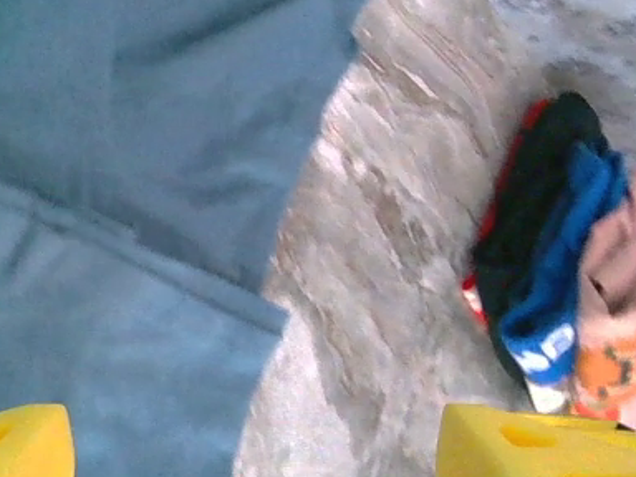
The surface at (411, 363) and the teal shirt near (123, 130) differ in depth, and the closer of them is the teal shirt near (123, 130).
Depth-wise, of the surface at (401, 171) and the surface at (583, 451), the nearer is the surface at (583, 451).
In the comparison between the surface at (121, 395) and the surface at (399, 144), the closer to the camera is the surface at (121, 395).
The distance of the surface at (479, 86) from the teal shirt near (123, 130) is about 36.4 centimetres.
Comparing how far the surface at (199, 351) and the surface at (479, 86) are from the camera, the nearer is the surface at (199, 351).
